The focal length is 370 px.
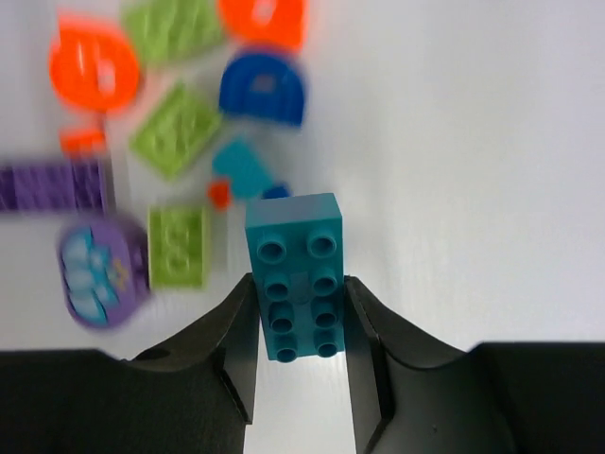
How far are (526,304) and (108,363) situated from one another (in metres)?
0.267

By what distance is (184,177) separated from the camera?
230mm

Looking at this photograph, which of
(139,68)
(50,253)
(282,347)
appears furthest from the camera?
(50,253)

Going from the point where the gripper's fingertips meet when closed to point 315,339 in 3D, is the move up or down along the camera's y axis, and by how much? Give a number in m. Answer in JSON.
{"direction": "down", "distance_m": 0.019}

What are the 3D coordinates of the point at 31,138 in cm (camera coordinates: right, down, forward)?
(-17.0, -5.7, 22.5)

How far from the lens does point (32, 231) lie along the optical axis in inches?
9.11

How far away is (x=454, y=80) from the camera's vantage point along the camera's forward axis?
0.749 ft

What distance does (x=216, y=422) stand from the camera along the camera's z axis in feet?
0.228

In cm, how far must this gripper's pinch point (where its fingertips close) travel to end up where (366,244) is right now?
9.8

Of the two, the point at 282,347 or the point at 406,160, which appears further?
the point at 406,160

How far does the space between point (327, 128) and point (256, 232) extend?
0.433 feet

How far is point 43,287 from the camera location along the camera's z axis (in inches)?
9.27

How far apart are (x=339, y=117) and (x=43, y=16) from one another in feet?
0.609

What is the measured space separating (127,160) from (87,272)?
7.2 centimetres

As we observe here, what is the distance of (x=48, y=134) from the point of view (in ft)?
0.739

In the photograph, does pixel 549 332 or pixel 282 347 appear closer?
pixel 282 347

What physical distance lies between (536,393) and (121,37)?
243mm

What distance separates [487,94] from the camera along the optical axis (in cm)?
23.0

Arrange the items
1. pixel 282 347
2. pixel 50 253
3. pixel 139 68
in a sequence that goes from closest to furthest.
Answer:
pixel 282 347
pixel 139 68
pixel 50 253

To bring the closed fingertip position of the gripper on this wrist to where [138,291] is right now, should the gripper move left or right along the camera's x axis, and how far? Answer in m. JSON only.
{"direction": "left", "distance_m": 0.094}

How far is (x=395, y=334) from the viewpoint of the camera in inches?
3.41

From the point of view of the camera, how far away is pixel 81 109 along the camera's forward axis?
0.696ft

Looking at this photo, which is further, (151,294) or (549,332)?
(549,332)

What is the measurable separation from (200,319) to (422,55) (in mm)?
207

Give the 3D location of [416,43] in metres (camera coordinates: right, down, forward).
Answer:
(0.065, -0.115, 0.225)

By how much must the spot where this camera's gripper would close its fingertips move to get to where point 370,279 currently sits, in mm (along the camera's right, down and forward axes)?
(42, 9, 92)

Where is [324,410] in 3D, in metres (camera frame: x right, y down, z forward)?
(0.010, 0.120, 0.250)
